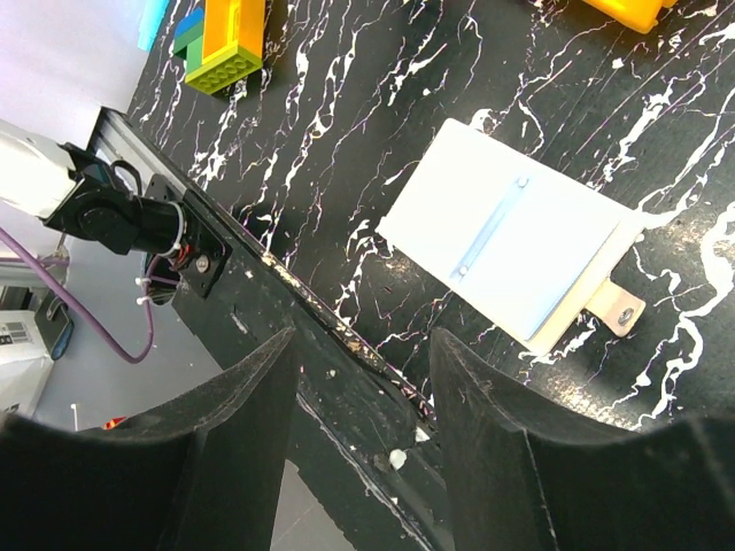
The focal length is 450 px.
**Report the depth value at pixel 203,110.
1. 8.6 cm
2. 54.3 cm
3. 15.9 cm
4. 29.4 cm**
2. 54.3 cm

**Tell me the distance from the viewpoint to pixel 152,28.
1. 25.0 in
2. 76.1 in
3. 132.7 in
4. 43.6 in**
1. 25.0 in

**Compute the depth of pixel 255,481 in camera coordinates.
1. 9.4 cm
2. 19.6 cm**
1. 9.4 cm

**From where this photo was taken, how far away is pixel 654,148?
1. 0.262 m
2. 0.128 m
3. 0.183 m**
1. 0.262 m

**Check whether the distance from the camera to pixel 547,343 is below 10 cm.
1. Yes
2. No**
2. No

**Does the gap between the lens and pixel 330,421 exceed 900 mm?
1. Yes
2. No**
2. No

